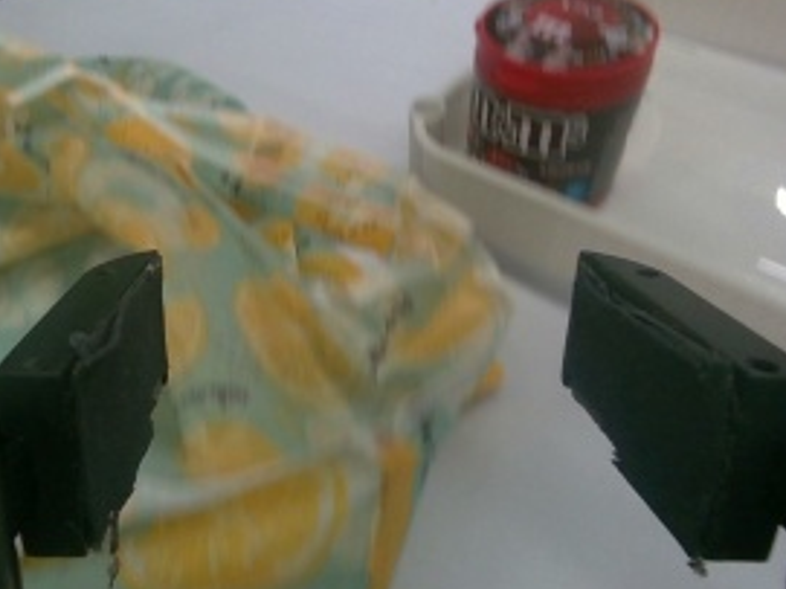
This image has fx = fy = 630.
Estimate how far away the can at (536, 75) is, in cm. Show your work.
Physical size ~ 6.0 cm
Edge pixels: (477, 54), (633, 109)
Size in pixels = sqrt((633 - 477)**2 + (109 - 54)**2) = 165 px
Distance from the camera = focal length * physical size / size in pixels = 630 * 6.0 / 165 = 22.9 cm
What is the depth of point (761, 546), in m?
0.071
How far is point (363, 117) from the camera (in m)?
0.336
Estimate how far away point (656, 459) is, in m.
0.078
